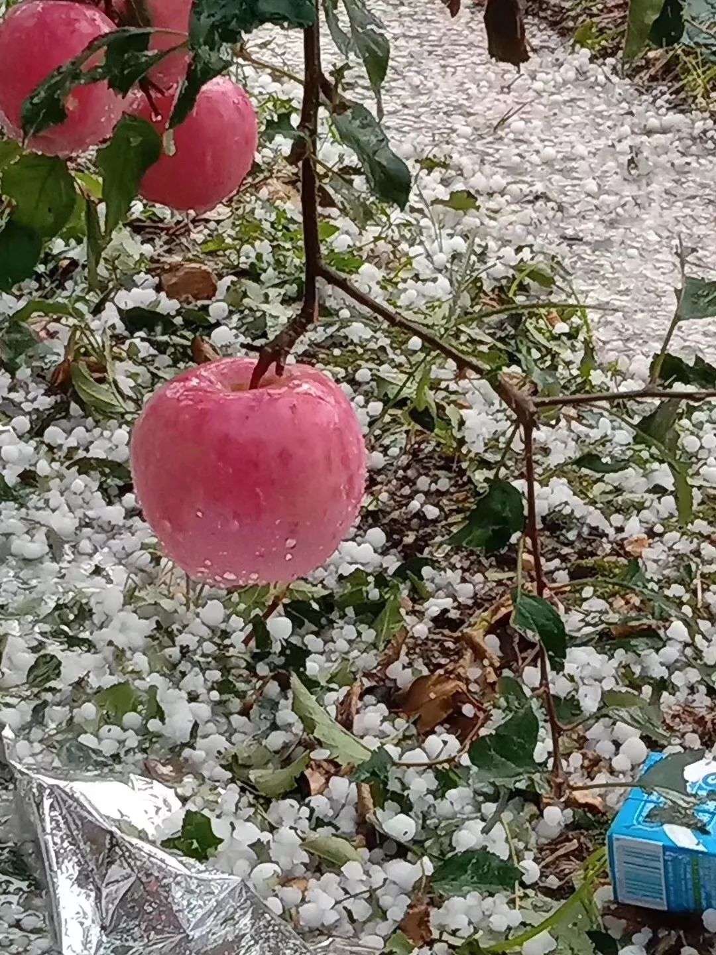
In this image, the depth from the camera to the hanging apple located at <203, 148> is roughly eighty-nine centimetres.
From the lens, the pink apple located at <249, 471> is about eighty centimetres away.
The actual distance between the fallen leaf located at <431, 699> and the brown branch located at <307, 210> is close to fifty centimetres.
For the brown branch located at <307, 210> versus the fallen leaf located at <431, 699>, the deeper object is the fallen leaf.
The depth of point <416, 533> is one hundred forty-two centimetres.
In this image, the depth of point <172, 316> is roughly one hundred sixty centimetres.
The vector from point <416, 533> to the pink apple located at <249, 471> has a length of sixty-three centimetres.
